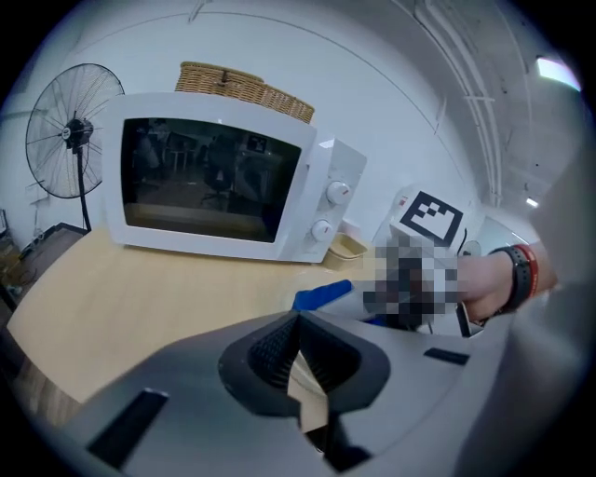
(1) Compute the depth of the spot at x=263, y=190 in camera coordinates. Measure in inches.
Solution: 8.1
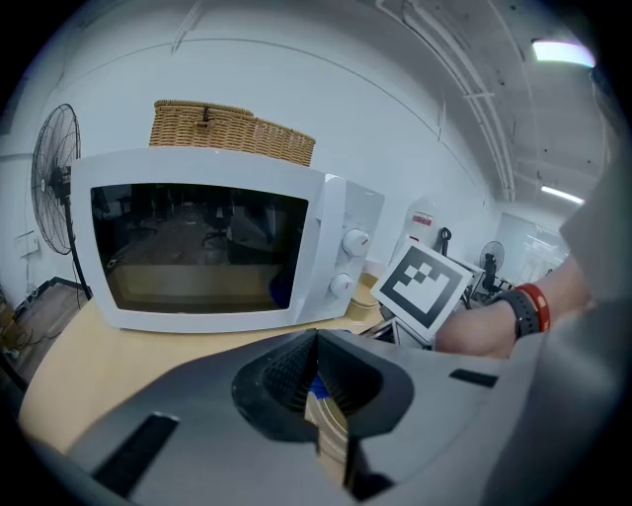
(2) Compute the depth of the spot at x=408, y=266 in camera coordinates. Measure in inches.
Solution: 4.6
